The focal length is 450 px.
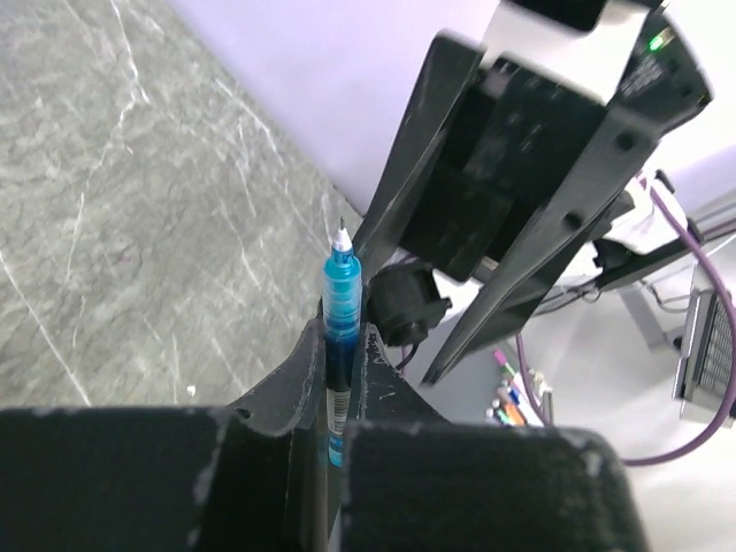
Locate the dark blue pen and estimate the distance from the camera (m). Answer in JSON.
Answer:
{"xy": [340, 303], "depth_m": 0.114}

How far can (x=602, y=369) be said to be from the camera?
3.273ft

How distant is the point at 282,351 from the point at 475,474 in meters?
0.485

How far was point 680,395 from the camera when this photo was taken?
0.542 m

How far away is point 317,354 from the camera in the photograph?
0.111m

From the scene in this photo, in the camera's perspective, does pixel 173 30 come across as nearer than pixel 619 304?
Yes

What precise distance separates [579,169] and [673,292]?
0.721 metres

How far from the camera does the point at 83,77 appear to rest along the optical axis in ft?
1.551

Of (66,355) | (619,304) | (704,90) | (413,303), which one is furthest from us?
(619,304)

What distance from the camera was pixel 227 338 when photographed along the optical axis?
45.8cm

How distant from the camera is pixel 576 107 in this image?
17.5cm

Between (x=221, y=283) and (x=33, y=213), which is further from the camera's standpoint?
(x=221, y=283)

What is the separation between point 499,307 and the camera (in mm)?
178

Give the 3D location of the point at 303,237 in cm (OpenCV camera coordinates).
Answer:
(-8.7, -5.7, 61.8)

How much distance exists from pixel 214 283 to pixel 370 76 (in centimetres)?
40.2

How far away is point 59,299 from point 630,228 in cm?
49.6

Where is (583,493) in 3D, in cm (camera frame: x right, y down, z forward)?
(1.5, 1.5, 3.1)

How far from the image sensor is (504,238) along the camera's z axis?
0.202 meters
